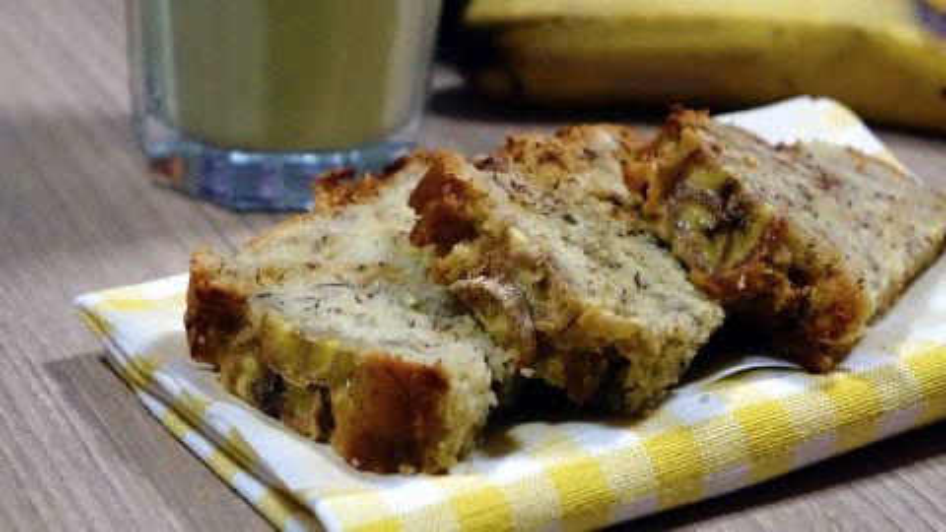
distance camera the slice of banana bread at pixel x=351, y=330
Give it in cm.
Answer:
About 55.8cm.
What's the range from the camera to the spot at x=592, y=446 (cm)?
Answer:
About 55.8cm.
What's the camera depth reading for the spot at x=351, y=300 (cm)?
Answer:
About 57.6cm.
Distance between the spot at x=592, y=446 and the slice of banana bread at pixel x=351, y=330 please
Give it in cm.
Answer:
About 6.2cm.
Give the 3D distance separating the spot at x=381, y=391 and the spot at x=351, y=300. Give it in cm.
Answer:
About 4.6cm.
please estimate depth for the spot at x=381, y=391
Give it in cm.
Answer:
About 53.6cm.
